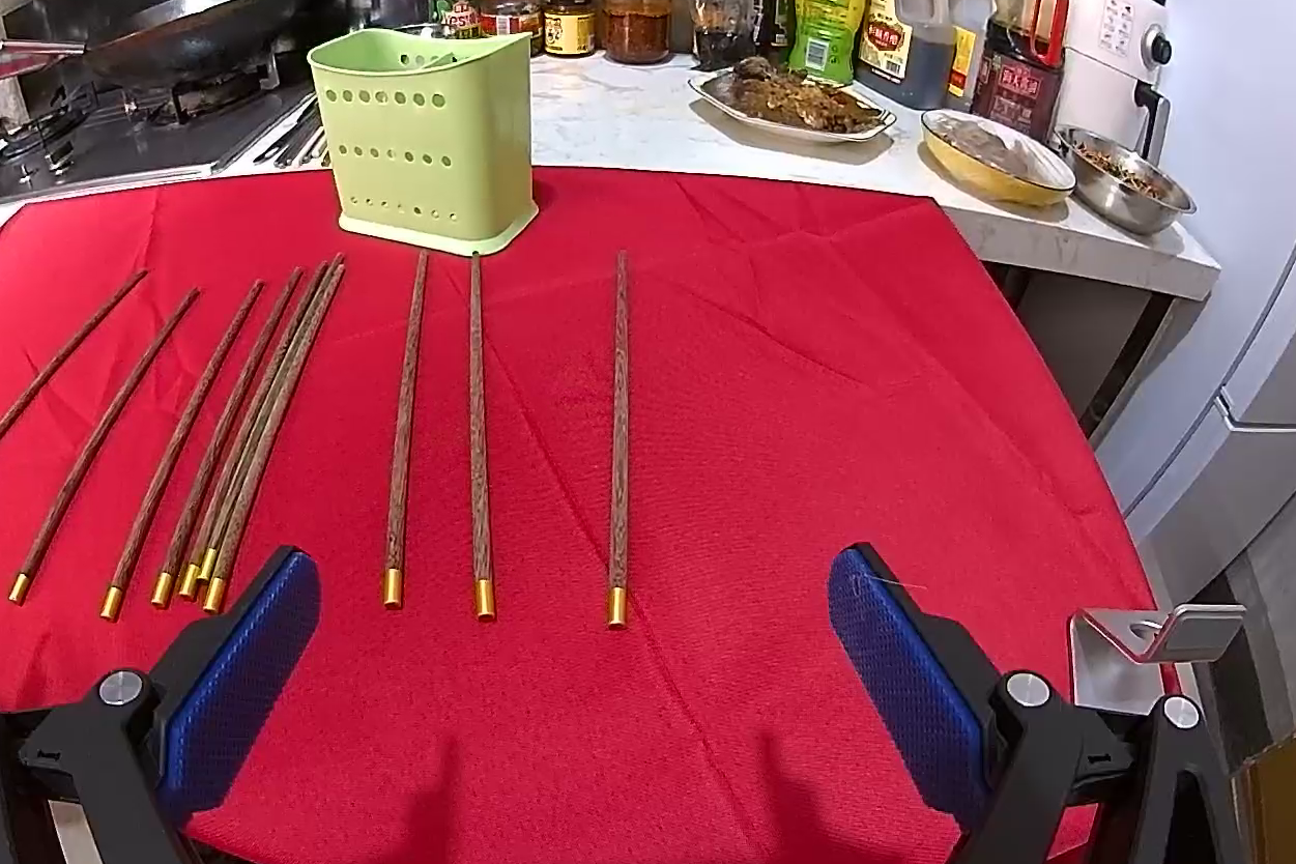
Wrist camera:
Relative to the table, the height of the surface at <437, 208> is 2.9 centimeters.
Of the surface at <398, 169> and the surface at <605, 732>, the surface at <605, 732> is lower.
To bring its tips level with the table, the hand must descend 11.2 centimeters.
